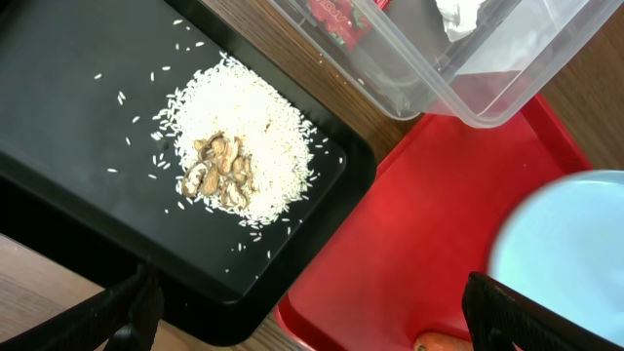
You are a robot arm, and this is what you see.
Find: distance between gripper tips and the black tray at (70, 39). A rough figure will do. Write numbers in words. Answer: Twenty-four centimetres
